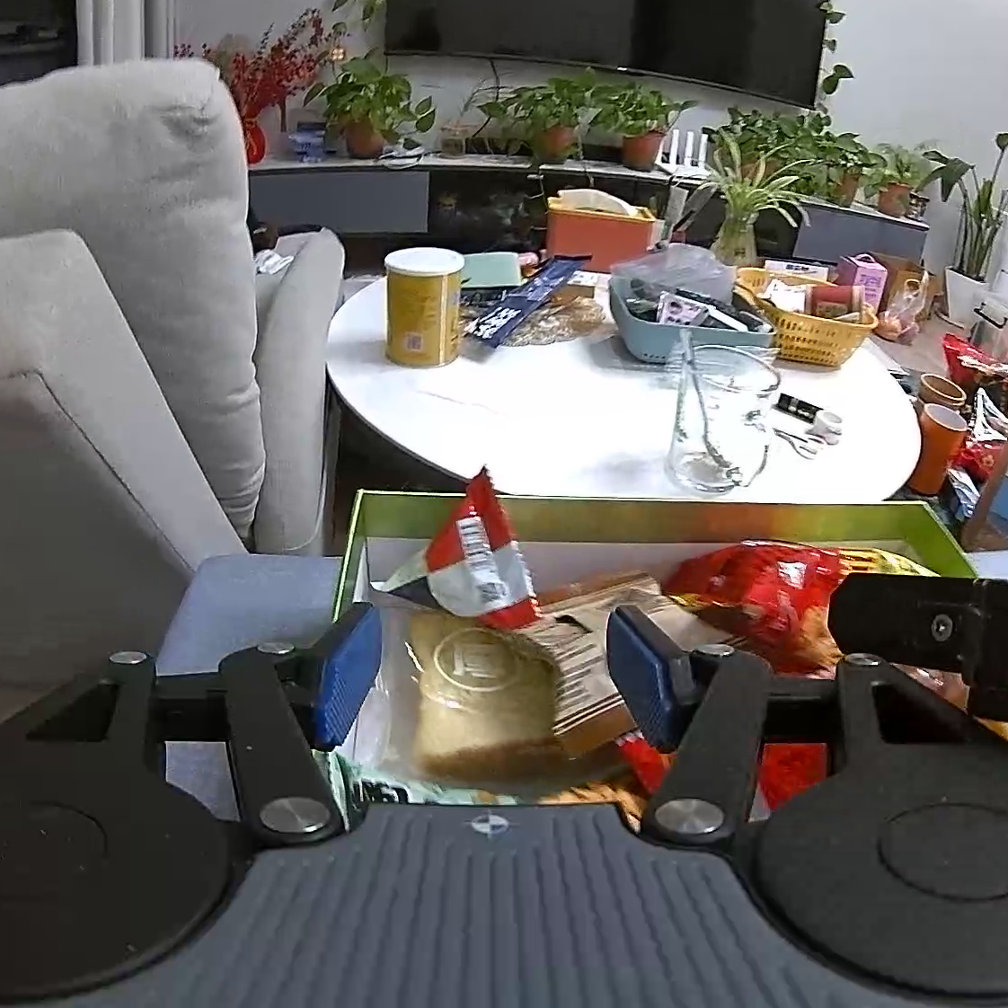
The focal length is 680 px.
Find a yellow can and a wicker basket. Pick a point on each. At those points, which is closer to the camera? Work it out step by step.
Yellow can: pixel (422, 279), depth ≈ 68.4 cm
Wicker basket: pixel (806, 340), depth ≈ 79.1 cm
Depths: 68.4 < 79.1
Closer: yellow can
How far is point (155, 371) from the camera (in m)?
0.345
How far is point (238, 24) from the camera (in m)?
1.773
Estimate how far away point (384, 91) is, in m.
1.853
